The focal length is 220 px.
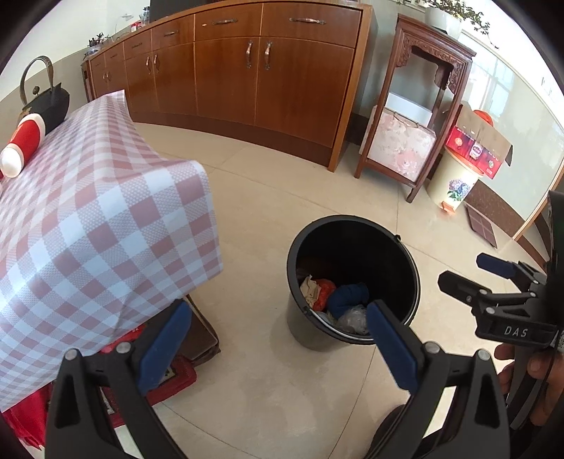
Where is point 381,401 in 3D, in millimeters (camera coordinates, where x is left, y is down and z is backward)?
(-264, 399, -377)

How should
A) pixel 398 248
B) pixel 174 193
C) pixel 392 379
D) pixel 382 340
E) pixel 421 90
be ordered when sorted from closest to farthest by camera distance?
1. pixel 382 340
2. pixel 174 193
3. pixel 398 248
4. pixel 392 379
5. pixel 421 90

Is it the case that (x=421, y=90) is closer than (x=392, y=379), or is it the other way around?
(x=392, y=379)

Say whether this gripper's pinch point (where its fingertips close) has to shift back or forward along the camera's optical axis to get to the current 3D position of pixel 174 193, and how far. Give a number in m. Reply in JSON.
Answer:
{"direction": "back", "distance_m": 0.022}

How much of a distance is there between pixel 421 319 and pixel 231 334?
21.72 inches

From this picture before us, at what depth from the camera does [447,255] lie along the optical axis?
683 millimetres

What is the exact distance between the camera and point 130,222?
98 mm

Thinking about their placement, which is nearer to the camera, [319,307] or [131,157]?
[131,157]

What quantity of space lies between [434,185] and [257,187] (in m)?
0.91

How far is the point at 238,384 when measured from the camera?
0.40 metres

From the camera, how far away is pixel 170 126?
1.15 meters

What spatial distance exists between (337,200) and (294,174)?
8.47 inches

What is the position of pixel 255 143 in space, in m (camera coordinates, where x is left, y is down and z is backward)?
(0.101, -0.492, -1.007)

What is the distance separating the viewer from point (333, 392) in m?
0.40

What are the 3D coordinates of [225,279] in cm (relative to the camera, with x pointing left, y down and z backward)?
(13.5, 10.2, -56.1)

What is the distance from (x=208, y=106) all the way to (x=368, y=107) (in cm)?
87.8

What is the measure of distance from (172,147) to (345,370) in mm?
1214

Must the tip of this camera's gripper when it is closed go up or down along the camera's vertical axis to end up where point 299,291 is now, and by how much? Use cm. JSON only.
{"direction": "down", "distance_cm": 3.7}

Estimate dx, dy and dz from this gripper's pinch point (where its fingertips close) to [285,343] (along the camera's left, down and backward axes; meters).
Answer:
(-0.024, 0.208, -0.339)

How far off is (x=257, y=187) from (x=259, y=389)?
26.39 inches

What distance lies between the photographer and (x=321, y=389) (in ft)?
1.32

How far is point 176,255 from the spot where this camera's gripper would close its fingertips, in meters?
0.07

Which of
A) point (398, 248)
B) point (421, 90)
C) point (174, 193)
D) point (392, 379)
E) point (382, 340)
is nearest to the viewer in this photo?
point (382, 340)

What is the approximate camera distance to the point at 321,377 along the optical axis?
42.1 centimetres

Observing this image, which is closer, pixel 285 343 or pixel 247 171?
pixel 285 343

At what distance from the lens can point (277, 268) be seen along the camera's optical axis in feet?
1.95

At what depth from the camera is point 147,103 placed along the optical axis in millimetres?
1070
